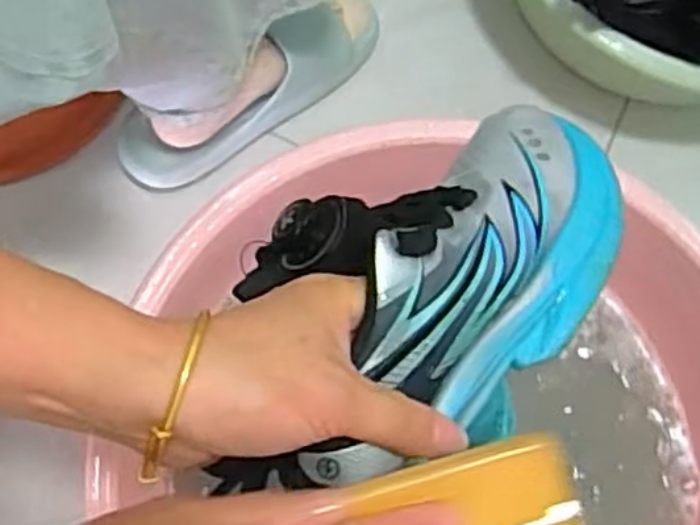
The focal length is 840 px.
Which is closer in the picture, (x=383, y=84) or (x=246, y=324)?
(x=246, y=324)

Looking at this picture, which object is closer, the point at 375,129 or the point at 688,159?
the point at 375,129

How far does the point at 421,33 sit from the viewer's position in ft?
2.69

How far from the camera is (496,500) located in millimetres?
306

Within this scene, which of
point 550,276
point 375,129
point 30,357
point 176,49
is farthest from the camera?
point 375,129

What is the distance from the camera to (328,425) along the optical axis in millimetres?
302

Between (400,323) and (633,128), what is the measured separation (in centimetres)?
54.4

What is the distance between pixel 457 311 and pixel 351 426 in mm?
72

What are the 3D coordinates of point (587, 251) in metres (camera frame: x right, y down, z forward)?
(0.108, -0.005, 0.393)

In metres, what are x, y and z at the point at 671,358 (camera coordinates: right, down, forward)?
(0.269, 0.079, 0.734)

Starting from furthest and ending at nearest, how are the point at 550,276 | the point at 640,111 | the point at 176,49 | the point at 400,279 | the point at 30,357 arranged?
the point at 640,111 > the point at 176,49 > the point at 550,276 > the point at 400,279 > the point at 30,357

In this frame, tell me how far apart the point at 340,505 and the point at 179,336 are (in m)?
0.08

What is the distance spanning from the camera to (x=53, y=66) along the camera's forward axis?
1.219 feet

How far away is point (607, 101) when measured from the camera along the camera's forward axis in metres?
0.79

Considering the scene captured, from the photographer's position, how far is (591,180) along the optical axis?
416 mm

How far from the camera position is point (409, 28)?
0.82 m

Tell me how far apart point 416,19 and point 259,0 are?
0.879 ft

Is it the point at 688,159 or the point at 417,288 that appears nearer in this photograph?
the point at 417,288

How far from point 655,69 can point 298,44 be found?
11.32 inches

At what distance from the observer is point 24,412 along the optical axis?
294mm

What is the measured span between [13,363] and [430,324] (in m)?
0.16

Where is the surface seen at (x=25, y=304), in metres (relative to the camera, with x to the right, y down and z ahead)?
(-0.110, 0.014, 0.282)

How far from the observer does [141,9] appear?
47.0 centimetres
